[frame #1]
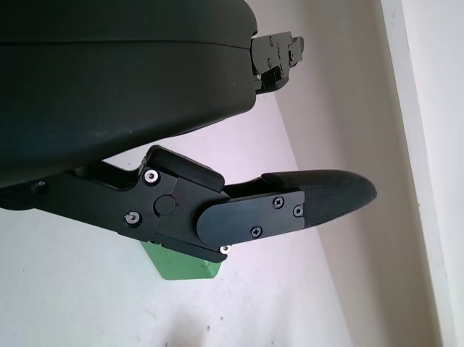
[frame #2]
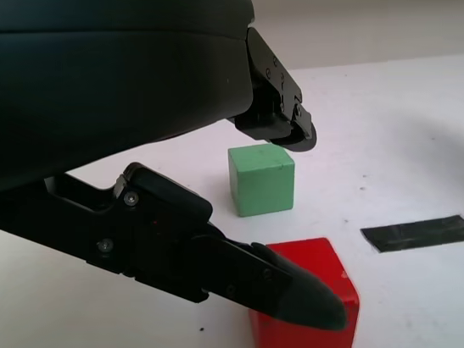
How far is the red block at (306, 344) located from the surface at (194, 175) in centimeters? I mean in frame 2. 21.7 cm
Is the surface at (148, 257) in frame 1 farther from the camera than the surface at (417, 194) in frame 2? no
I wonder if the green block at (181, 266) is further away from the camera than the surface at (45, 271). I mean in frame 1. yes
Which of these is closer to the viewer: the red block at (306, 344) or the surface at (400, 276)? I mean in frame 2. the red block at (306, 344)
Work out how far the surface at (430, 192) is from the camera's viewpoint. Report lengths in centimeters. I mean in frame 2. 29.1 cm
